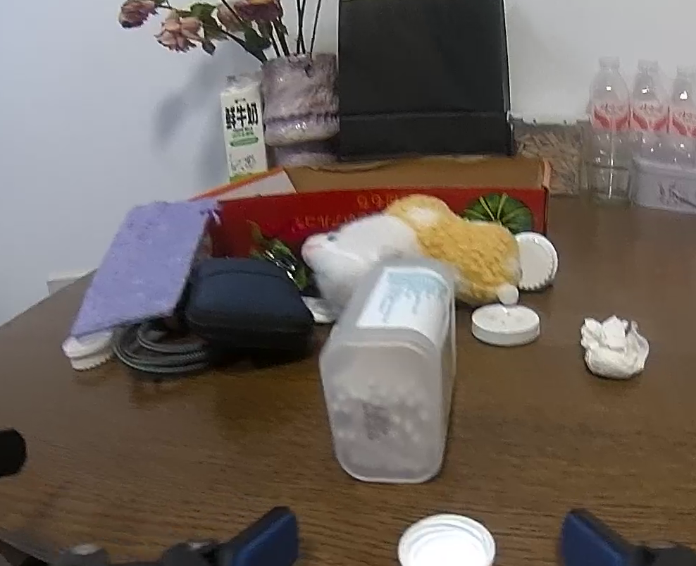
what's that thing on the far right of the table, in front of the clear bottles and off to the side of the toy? it's a crumpled white piece of tissue or paper.
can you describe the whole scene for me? it's a cluttered brown wooden table against a pale wall, with a translucent container of small white bits near the middle and white lids scattered around. behind it are a white and yellow plush toy, a dark case, a purple item and a red cardboard box. further back there's a vase of flowers, a carton, a big black panel and some clear bottles.
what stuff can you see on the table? there's a plush toy, a translucent plastic container, several white lids, a dark case, a coiled cable, a flat purple item, a red box, a carton, a vase of flowers, some clear bottles and a crumpled tissue.
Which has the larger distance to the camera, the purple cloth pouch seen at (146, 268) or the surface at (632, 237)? The surface at (632, 237)
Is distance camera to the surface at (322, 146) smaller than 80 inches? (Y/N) Y
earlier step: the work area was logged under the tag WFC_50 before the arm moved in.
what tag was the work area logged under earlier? it was WFC_50.
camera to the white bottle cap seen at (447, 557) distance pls 5.6 inches
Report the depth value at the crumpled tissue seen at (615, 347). 9.5 inches
